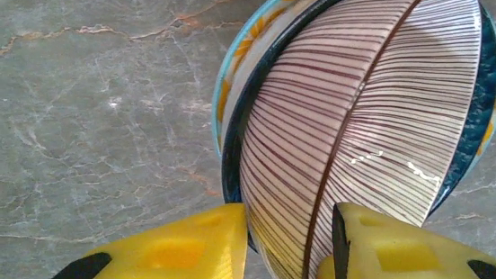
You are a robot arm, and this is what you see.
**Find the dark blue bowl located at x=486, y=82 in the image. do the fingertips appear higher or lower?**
The fingertips are lower in the image.

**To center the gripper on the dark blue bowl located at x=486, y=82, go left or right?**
It's right for the dark blue bowl located at x=486, y=82.

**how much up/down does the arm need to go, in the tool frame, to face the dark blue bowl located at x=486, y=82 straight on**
Go 1.3 centimeters up.

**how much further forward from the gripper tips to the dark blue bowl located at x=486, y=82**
6.4 centimeters along the approach axis.

